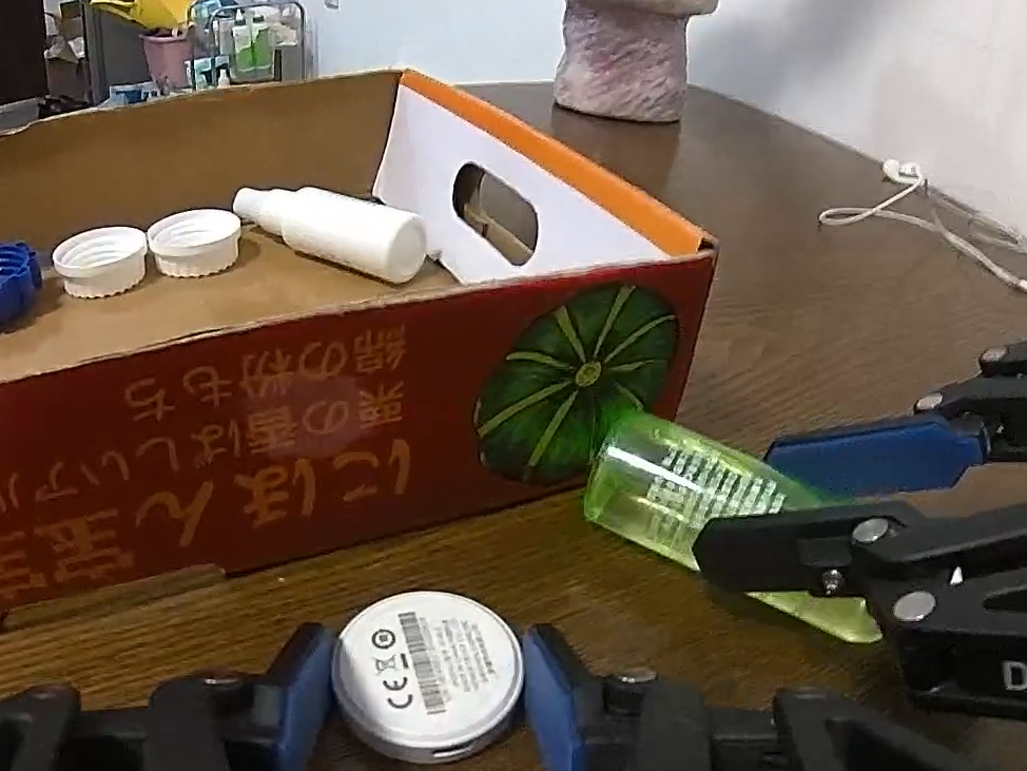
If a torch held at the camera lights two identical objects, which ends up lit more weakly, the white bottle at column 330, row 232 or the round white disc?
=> the white bottle
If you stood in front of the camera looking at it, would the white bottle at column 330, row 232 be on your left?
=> no
